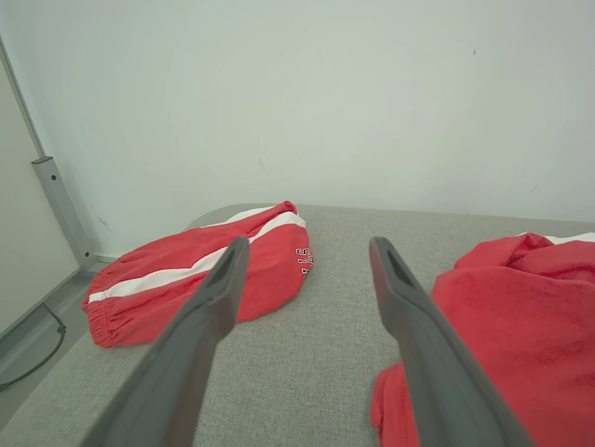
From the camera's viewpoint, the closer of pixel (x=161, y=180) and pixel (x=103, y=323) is pixel (x=103, y=323).
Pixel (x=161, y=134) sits 25.3 in from the camera.
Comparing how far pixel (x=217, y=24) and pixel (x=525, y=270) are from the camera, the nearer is pixel (x=525, y=270).
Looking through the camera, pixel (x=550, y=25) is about 17.6 in away.
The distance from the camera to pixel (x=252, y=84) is 22.2 in.
